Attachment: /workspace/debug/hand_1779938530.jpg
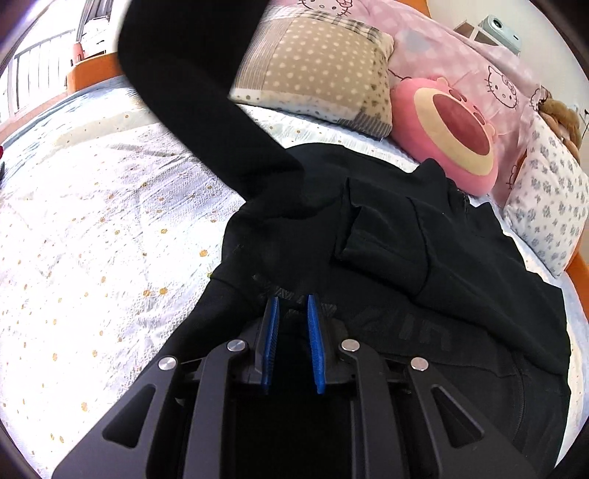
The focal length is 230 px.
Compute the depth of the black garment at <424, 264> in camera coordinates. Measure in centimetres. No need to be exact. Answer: It's about 13 centimeters away.
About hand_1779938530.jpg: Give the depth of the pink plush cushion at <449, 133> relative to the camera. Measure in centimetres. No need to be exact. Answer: Approximately 34 centimeters.
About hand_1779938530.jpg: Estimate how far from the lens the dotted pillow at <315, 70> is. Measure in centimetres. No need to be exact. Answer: Looks like 33 centimeters.
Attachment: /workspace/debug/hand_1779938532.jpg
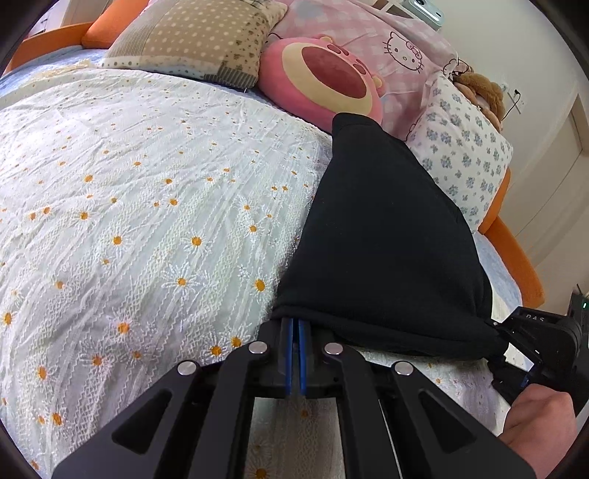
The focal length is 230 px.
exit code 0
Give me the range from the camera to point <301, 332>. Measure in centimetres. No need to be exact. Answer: 9 centimeters, roughly.
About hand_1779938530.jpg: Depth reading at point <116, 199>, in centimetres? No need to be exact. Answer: That's 15 centimeters.
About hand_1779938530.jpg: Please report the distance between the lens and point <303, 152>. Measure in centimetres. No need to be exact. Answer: The depth is 23 centimeters.
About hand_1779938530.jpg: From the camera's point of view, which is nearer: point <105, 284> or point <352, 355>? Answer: Point <352, 355> is nearer.
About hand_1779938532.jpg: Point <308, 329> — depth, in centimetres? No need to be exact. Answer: I'd say 9 centimeters.
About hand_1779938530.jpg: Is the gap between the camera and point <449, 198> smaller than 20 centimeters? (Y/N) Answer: N.
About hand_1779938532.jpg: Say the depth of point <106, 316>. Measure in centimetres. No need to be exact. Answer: Point <106, 316> sits about 6 centimeters away.
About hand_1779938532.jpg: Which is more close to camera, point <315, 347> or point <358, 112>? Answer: Point <315, 347> is nearer the lens.
